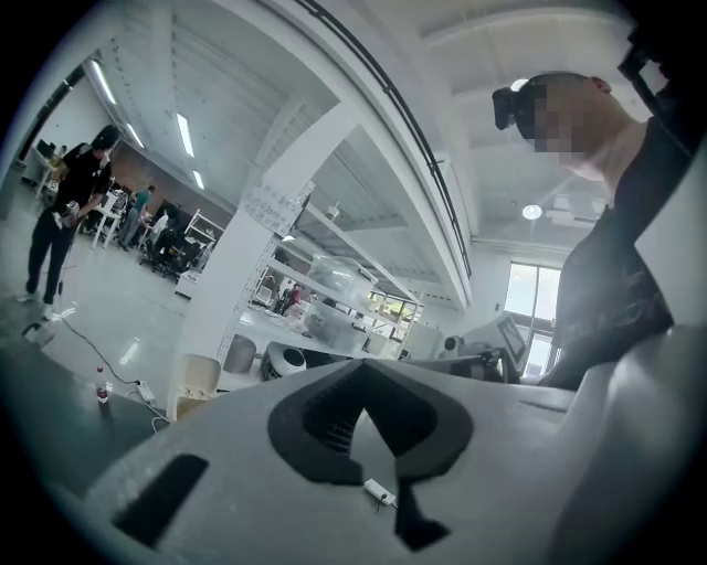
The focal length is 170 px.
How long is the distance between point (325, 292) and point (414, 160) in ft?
5.328

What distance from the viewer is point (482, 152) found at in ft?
7.773

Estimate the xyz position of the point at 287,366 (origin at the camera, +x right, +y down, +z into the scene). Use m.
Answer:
(-0.524, 0.660, 1.111)

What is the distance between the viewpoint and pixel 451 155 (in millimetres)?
2575

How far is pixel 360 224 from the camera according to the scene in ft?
10.137

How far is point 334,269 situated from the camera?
154.7 cm

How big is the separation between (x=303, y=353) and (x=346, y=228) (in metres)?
2.608

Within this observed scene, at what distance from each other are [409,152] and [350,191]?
44.26 inches

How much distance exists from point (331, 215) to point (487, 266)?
4894 mm

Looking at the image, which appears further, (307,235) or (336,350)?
(307,235)

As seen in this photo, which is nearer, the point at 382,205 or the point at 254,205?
the point at 254,205

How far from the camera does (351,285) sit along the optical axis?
4.845 ft

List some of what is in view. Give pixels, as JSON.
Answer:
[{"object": "bin", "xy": [197, 380]}]

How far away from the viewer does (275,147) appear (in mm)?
1936

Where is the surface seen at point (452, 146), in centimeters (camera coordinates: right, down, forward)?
(177.1, -249.9, 238.5)

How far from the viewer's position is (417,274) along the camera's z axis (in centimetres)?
396.5

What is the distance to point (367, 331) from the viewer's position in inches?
61.76

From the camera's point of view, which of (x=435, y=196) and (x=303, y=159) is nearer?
(x=303, y=159)
